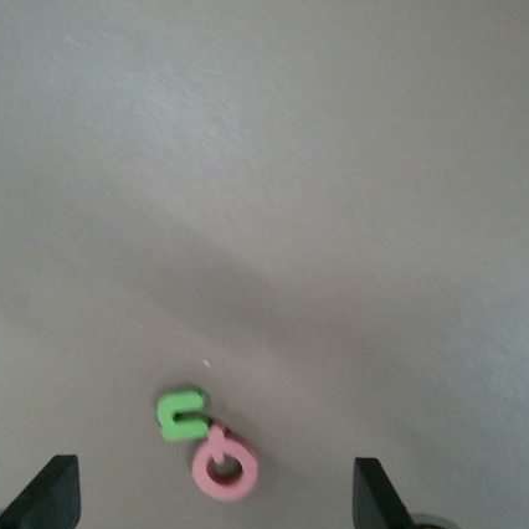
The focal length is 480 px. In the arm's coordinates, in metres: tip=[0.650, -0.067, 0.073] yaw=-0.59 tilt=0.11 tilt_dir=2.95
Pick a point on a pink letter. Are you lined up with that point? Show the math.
Pink letter: at (224, 471)
Spot straight below the gripper: (241, 406)
Error right in the picture: about -0.009 m
Error up in the picture: about -0.035 m
Picture right, in the arm's axes = (cos(yaw), sin(yaw)) = (cos(-0.59), sin(-0.59)) = (0.831, -0.556)
Picture up, in the arm's axes = (-sin(yaw), cos(yaw)) = (0.556, 0.831)
Move = error right * picture right + error up * picture up = -0.009 * (0.831, -0.556) + (-0.035) * (0.556, 0.831) = (-0.027, -0.024) m
Goal = tip + move = (0.650, -0.067) + (-0.027, -0.024) = (0.623, -0.091) m
Length of the move = sqrt((-0.027)^2 + (-0.024)^2) = 0.036 m
Lined up (within 0.02 m)? 0.036 >= 0.02, so no
